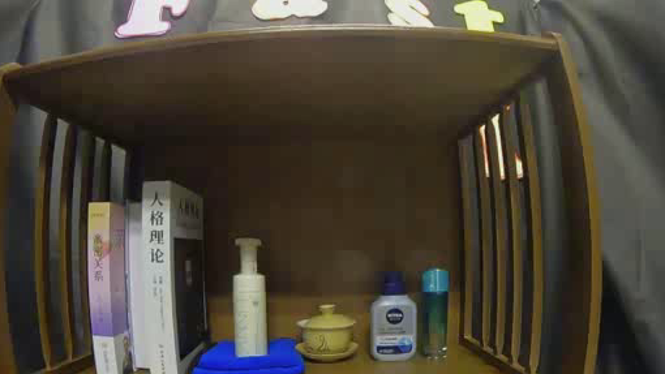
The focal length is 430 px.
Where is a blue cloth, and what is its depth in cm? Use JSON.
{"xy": [222, 366], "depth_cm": 46.7}
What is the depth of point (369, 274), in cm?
65.4
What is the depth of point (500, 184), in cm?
50.9
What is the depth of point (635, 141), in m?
0.89
